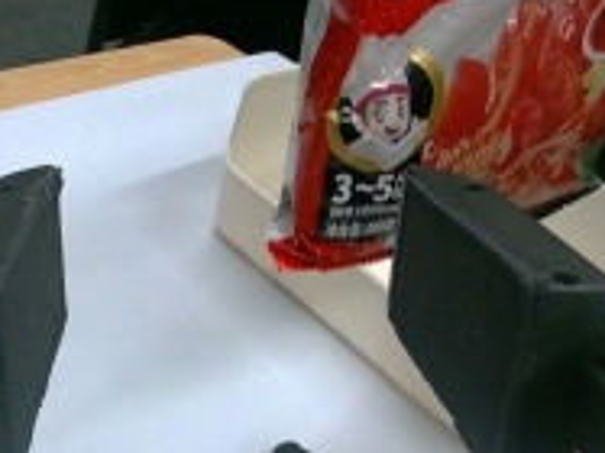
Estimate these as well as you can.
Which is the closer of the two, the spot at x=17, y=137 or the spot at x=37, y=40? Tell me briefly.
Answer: The spot at x=17, y=137, I think.
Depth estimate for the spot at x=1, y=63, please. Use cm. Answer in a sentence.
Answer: It's roughly 176 cm from the lens.
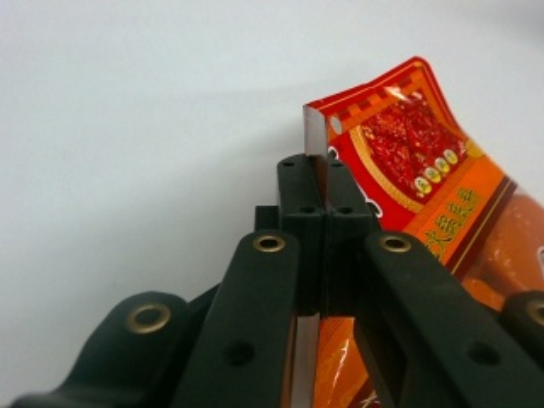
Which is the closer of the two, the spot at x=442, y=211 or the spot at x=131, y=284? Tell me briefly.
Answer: The spot at x=131, y=284, I think.
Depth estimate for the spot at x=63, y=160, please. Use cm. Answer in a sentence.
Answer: It's roughly 16 cm from the lens.
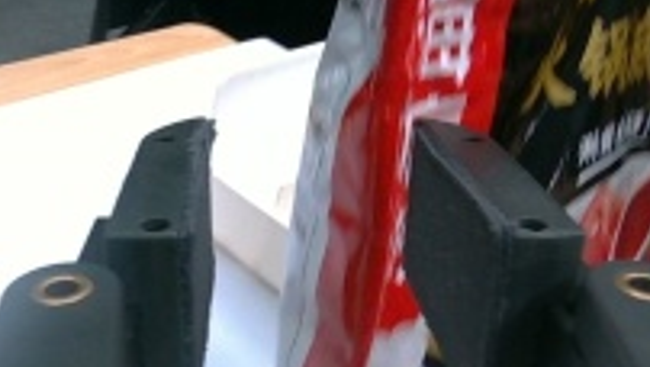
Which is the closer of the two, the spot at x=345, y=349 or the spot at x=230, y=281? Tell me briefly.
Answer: The spot at x=345, y=349, I think.
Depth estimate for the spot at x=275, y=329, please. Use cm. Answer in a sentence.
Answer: It's roughly 35 cm from the lens.
